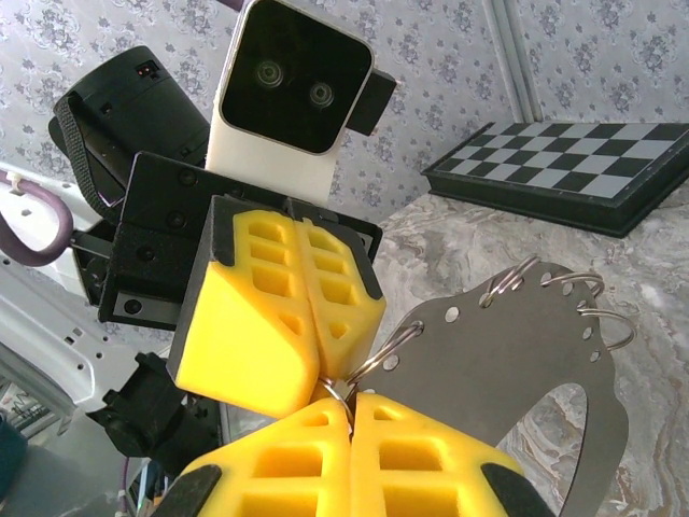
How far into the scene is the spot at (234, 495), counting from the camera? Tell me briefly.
Roughly 6 cm from the viewpoint.
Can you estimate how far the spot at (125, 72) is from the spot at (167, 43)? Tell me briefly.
Around 50 cm.
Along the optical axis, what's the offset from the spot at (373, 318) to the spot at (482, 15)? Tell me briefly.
About 64 cm.
